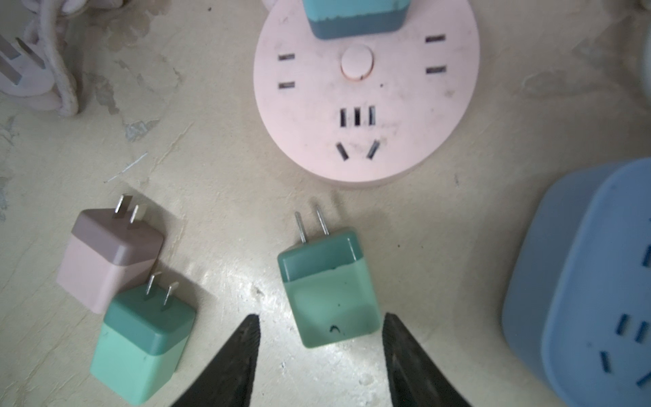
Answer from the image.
Operator: In a left-right mirrored copy of the photo, which side of the teal plug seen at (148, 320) is the round pink power strip on, right or left?
A: right
B: left
Robot: B
Operator: If the arm picks up objects in order from the left of the image to the right, which does it grab first, the round pink power strip or the teal plug?
A: the round pink power strip
B: the teal plug
Robot: B
